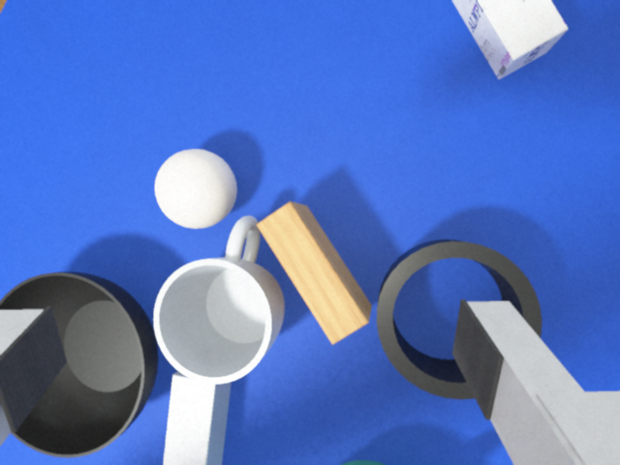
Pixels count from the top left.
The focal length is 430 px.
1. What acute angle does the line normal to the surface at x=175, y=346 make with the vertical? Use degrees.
89°
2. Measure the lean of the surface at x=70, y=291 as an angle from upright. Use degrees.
41°
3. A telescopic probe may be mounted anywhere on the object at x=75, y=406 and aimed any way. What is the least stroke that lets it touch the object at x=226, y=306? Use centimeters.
1.7 cm
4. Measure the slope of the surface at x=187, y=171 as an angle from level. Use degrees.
22°
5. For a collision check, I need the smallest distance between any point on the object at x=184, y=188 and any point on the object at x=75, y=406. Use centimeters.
6.2 cm
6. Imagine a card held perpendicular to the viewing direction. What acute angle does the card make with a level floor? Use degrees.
10°
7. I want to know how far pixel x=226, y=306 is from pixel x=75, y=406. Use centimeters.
14.6 cm
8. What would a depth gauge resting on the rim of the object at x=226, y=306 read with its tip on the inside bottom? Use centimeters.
6.0 cm
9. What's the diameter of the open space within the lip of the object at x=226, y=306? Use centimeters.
7.1 cm
